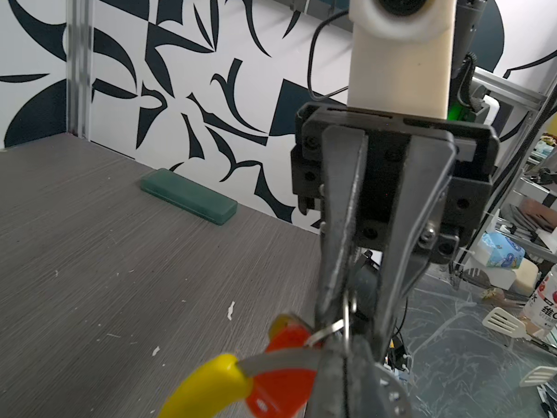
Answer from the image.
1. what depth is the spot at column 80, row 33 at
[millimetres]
780 millimetres
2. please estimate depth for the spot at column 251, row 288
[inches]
22.8 inches
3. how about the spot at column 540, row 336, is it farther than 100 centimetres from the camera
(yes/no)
no
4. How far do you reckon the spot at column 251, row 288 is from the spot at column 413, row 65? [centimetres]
50.5 centimetres
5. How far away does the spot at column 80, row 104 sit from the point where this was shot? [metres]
0.856 metres
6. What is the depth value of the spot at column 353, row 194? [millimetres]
112 millimetres
